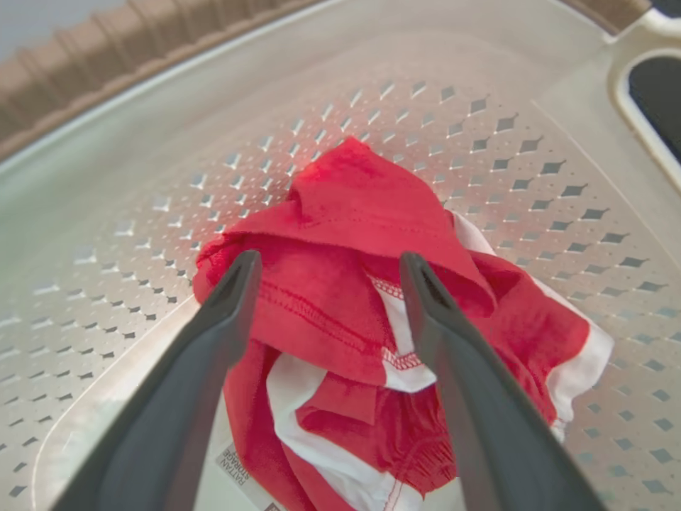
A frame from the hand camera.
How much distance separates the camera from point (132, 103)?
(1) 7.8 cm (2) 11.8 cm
1
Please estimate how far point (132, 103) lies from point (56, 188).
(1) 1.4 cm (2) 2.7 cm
2
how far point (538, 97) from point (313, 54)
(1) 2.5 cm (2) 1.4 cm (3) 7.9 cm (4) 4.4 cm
3
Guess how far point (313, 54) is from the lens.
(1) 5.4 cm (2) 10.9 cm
2
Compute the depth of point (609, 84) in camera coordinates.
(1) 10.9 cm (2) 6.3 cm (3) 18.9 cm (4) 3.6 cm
1
